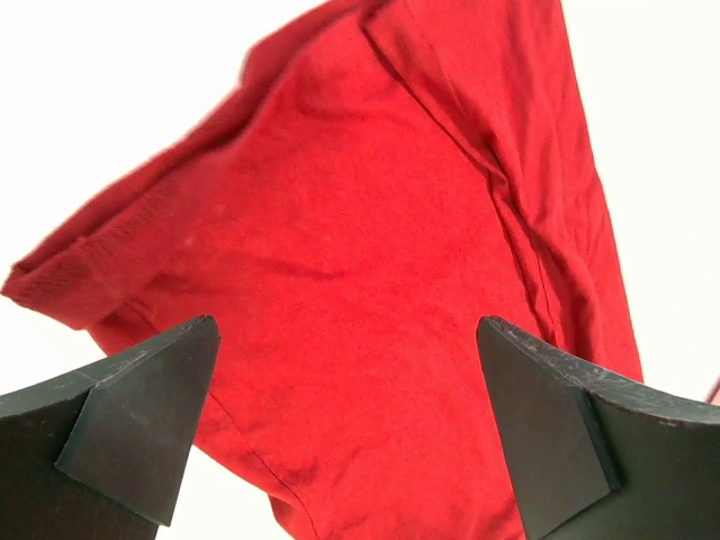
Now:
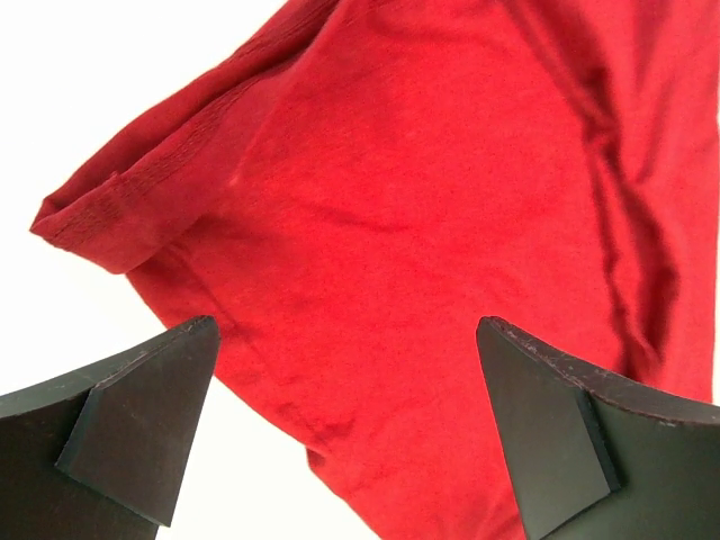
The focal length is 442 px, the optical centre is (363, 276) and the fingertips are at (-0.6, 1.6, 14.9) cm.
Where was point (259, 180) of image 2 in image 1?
[211, 239]
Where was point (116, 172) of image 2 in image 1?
[83, 236]
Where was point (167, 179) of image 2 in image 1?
[130, 240]
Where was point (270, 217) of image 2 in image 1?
[223, 272]
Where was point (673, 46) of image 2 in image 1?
[544, 115]
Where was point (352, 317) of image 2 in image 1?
[306, 361]
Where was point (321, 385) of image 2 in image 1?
[283, 430]
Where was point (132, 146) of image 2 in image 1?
[96, 215]
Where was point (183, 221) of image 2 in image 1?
[144, 276]
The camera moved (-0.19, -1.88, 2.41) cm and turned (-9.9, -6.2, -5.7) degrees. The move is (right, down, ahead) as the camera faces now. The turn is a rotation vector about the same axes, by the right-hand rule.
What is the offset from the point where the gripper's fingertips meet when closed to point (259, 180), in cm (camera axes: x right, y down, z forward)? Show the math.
In image 1: (211, 239)
Lens distortion: small
Without the rotation = (211, 239) rotated by (9.9, 6.2, 5.7) degrees = (267, 150)
Disparity in y = 150 − 180 = -30 px
Pixels from centre = 150 − 276 = -126 px
Depth = (focal length × move down − pixels from centre × move ahead) ÷ disparity = (442 × (-1.88) − (-126) × 2.41) ÷ (-30) = (-830.96 − (-303.66)) ÷ (-30) = -527.3 ÷ (-30) = 17.6 cm
Right of the camera = (x − centre x) × depth ÷ focal length = (259 − 363) × 17.6 ÷ 442 = -4.1 cm
Down from the camera = (y − centre y) × depth ÷ focal length = (180 − 276) × 17.6 ÷ 442 = -3.8 cm
From the fingertips = (right, down, depth) − fingertips = (-4.1, -3.8, 17.6) − (-0.6, 1.6, 14.9) = (-3.5, -5.4, 2.7) cm
If I closed now, would that point be between the fingertips? no
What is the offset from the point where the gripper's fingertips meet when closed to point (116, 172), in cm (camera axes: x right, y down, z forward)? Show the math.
In image 1: (83, 236)
Lens distortion: small
Without the rotation = (83, 236) rotated by (9.9, 6.2, 5.7) degrees = (146, 137)
Disparity in y = 137 − 172 = -35 px
Pixels from centre = 137 − 276 = -139 px
Depth = (focal length × move down − pixels from centre × move ahead) ÷ disparity = (442 × (-1.88) − (-139) × 2.41) ÷ (-35) = (-830.96 − (-334.99)) ÷ (-35) = -495.97 ÷ (-35) = 14.2 cm
Right of the camera = (x − centre x) × depth ÷ focal length = (116 − 363) × 14.2 ÷ 442 = -7.9 cm
Down from the camera = (y − centre y) × depth ÷ focal length = (172 − 276) × 14.2 ÷ 442 = -3.3 cm
From the fingertips = (right, down, depth) − fingertips = (-7.9, -3.3, 14.2) − (-0.6, 1.6, 14.9) = (-7.3, -4.9, -0.7) cm
If I closed now, would that point be between the fingertips? no
